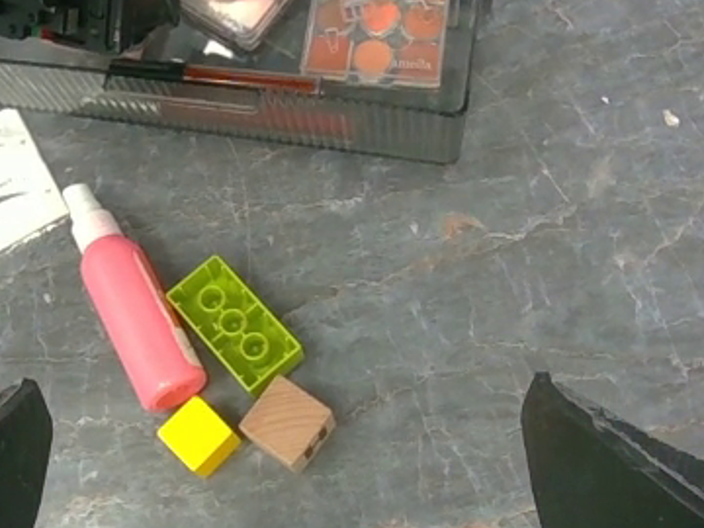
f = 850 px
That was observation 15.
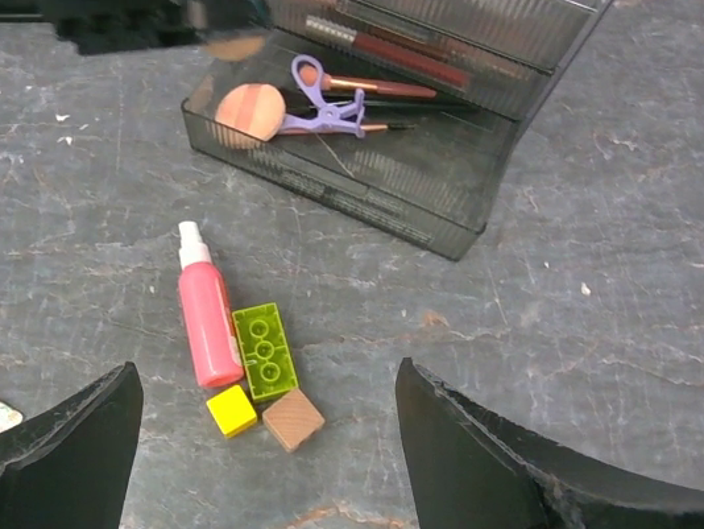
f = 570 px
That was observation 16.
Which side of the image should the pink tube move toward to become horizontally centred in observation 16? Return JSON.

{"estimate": "right"}

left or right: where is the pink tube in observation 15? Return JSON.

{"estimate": "left"}

